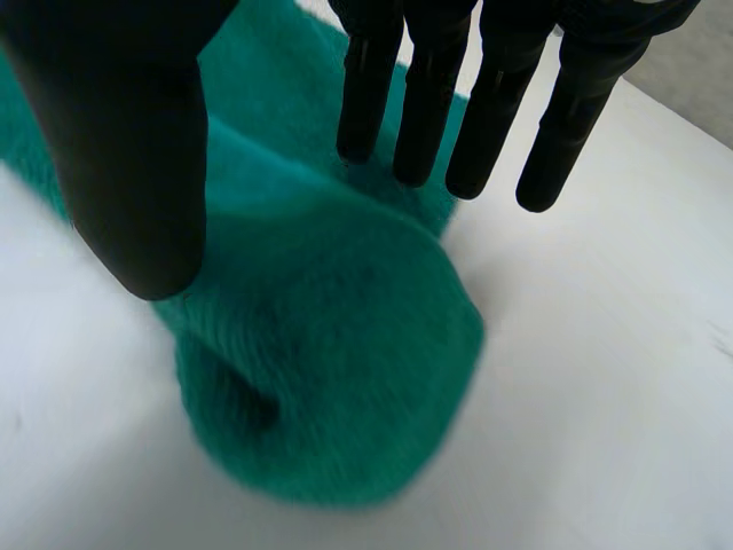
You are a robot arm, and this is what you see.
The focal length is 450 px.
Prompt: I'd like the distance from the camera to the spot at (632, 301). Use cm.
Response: About 23.6 centimetres

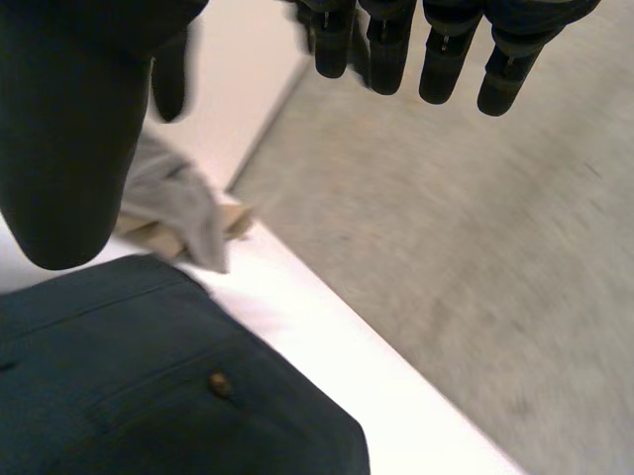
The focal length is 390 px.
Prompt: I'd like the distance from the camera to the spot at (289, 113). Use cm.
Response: About 94.5 centimetres

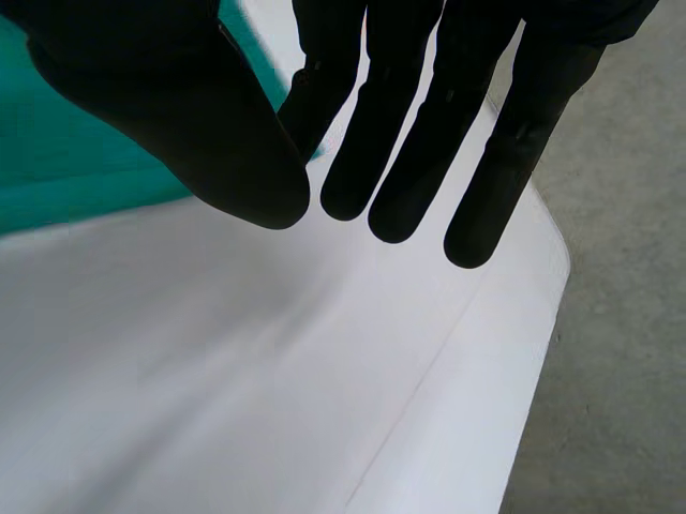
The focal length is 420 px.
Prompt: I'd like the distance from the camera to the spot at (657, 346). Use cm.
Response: About 65.6 centimetres

